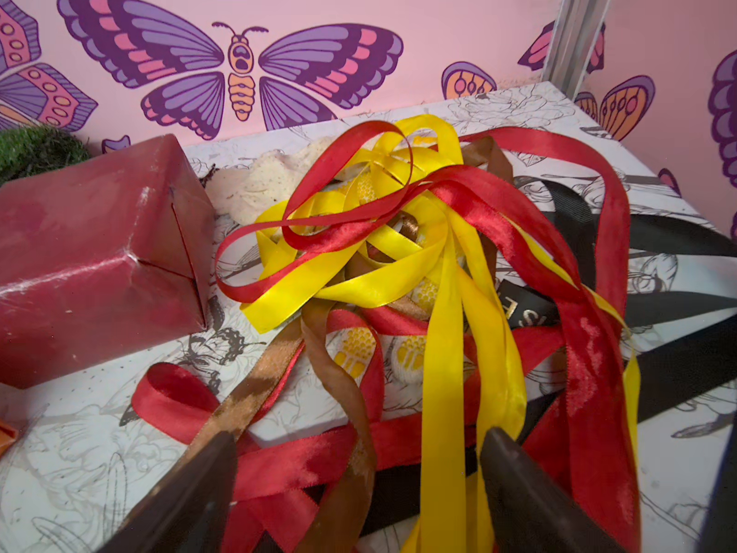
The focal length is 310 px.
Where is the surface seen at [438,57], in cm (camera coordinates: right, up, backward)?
(8.7, 25.4, -38.6)

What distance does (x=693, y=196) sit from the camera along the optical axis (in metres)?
0.280

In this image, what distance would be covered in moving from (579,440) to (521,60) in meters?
0.426

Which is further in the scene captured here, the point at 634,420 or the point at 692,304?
the point at 692,304

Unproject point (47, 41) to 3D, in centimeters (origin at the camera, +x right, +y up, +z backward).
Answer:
(-37.3, 25.4, -33.9)

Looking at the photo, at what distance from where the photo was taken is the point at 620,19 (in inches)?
12.87

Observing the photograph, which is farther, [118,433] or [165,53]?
[165,53]

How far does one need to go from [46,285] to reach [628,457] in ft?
0.913

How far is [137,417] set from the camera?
0.604ft

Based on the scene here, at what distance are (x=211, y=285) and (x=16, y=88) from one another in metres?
0.411

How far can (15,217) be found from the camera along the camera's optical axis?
188mm

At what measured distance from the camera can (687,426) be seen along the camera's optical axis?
151 millimetres

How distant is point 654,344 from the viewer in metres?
0.177

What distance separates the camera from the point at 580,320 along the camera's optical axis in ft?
0.527

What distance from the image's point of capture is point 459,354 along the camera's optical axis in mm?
154

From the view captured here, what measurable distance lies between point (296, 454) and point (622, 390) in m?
0.151

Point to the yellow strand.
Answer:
[442, 382]

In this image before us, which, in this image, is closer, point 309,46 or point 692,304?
point 692,304
